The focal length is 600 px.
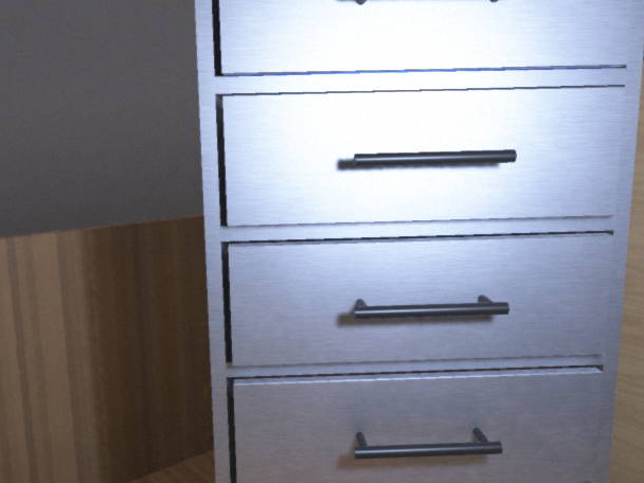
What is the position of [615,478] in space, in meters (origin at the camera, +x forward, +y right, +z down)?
(1.032, 0.479, 0.388)

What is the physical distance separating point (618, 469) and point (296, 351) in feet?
2.452

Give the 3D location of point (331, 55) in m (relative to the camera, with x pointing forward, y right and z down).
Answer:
(0.506, 0.007, -0.155)

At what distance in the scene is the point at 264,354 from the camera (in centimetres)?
54.5

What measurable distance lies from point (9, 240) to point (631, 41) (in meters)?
0.752

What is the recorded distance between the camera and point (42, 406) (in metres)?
0.846

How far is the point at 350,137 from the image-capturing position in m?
0.519

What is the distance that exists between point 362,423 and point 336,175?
23.2cm

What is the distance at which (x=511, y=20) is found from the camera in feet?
1.699

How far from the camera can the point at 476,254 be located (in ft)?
1.807

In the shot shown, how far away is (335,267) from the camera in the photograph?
53.8 cm

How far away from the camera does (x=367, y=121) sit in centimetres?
51.9

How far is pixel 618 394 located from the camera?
3.321 ft

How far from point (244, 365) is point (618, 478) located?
776mm

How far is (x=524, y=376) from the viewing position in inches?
22.72

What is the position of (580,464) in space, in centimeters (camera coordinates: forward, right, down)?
(60.0, 24.6, 21.3)
